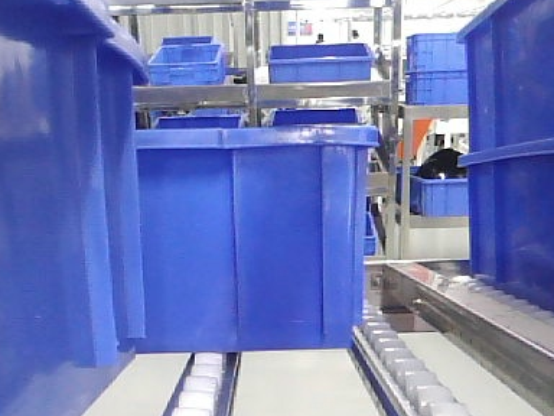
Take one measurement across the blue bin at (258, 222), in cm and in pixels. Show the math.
Actual size ≈ 16.9 cm
Edges: (257, 128), (260, 348)
Apparent size = sqrt((260 - 257)^2 + (348 - 128)^2) = 220 px
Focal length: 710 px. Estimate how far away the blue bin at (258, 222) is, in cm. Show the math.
Depth = focal length * actual size / apparent size = 710 * 16.9 / 220 = 54.5 cm
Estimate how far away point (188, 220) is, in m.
0.540
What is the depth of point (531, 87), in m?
0.738
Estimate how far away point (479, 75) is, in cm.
84.5
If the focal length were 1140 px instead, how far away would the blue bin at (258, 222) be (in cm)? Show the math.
Depth = focal length * actual size / apparent size = 1140 * 16.9 / 220 = 87.6 cm
